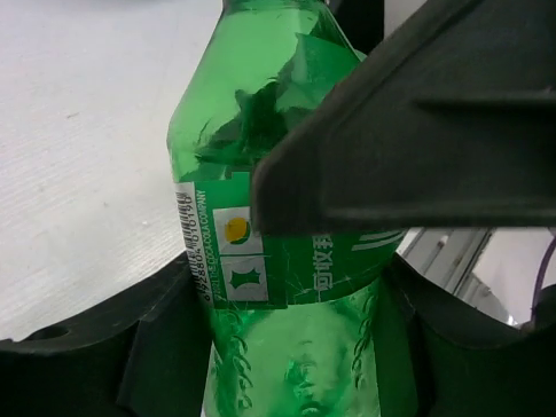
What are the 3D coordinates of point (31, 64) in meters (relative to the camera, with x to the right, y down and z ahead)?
(-0.186, -0.109, 0.349)

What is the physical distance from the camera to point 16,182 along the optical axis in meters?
0.306

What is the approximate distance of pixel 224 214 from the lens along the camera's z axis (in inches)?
3.81

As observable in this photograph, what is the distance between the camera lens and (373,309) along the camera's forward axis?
0.115 meters

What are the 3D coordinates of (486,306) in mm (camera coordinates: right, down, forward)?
(237, 111, 492)

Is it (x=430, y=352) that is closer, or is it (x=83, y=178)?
(x=430, y=352)

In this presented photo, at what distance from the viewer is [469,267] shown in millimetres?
513

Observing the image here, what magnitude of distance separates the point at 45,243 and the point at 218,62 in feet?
0.818

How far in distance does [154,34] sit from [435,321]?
417mm

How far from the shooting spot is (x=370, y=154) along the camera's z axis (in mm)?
79

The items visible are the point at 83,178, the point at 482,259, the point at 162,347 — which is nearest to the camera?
the point at 162,347

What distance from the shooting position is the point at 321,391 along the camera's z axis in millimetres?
111

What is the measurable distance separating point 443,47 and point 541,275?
23.52 inches

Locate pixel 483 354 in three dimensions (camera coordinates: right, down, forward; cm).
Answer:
(2.2, 1.6, 4.7)

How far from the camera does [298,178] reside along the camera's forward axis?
0.077m

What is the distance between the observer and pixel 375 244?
0.339 ft

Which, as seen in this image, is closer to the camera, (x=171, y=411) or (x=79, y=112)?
(x=171, y=411)

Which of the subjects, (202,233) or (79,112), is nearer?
(202,233)

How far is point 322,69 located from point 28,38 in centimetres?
34.7

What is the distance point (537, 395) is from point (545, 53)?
0.231 feet

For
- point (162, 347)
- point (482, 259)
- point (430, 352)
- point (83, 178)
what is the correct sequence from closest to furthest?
point (430, 352), point (162, 347), point (83, 178), point (482, 259)

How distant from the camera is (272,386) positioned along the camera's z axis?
0.361ft

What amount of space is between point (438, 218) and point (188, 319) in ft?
0.212
